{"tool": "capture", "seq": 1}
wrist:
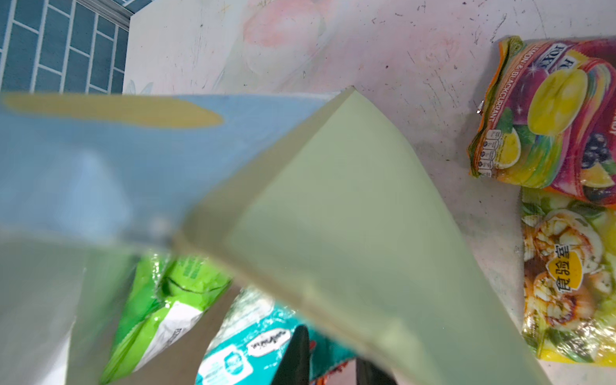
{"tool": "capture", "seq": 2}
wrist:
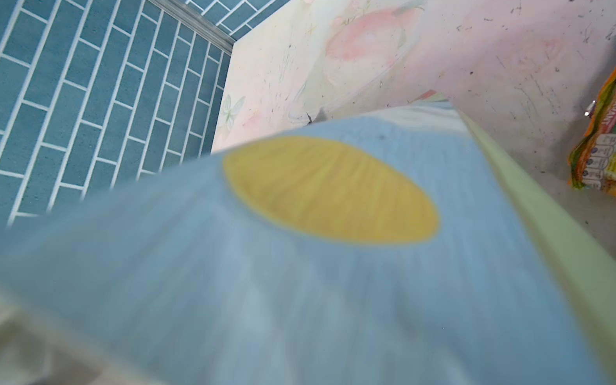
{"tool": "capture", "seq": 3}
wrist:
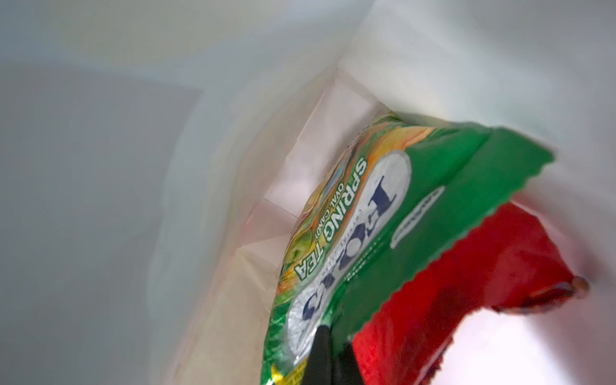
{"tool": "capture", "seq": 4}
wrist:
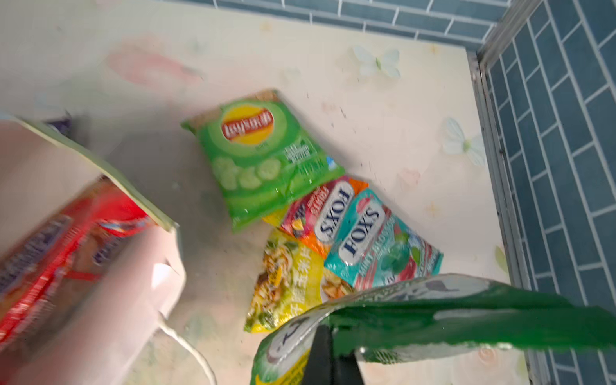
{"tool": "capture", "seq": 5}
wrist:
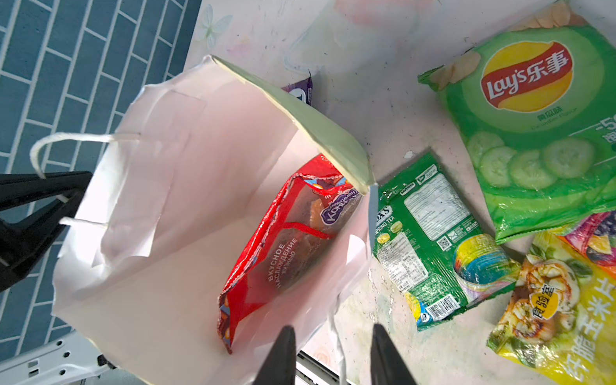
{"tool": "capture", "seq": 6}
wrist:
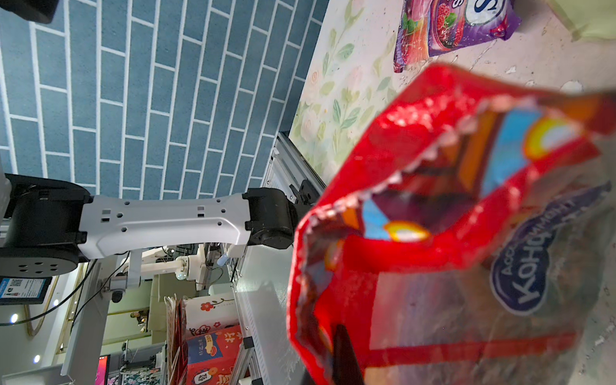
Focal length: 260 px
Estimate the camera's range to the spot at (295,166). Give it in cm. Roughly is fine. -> 63
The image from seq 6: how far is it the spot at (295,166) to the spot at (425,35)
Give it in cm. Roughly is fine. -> 39
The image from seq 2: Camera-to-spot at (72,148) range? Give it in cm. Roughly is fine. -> 55
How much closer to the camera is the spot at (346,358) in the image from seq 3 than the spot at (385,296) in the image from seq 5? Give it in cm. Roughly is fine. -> 28
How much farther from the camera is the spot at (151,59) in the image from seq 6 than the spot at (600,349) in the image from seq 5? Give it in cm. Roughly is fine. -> 31
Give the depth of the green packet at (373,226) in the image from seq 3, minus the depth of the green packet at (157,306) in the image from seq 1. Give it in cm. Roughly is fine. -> -5
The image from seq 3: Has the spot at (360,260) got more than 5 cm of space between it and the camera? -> yes
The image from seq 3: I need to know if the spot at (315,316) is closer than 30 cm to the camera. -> yes
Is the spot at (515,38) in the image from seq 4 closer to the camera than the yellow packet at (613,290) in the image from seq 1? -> no
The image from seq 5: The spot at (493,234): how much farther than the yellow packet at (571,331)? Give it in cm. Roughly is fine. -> 7
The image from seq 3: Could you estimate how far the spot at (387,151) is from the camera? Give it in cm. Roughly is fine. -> 10
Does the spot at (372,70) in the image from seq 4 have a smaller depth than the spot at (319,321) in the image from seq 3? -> no
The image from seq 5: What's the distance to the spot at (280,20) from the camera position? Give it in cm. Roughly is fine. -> 52
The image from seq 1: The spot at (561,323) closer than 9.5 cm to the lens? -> no
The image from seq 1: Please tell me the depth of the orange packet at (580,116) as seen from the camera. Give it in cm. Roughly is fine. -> 17
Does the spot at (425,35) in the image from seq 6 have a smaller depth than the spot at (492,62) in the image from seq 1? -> no
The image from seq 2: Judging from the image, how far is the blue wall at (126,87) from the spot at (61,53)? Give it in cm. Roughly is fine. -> 11
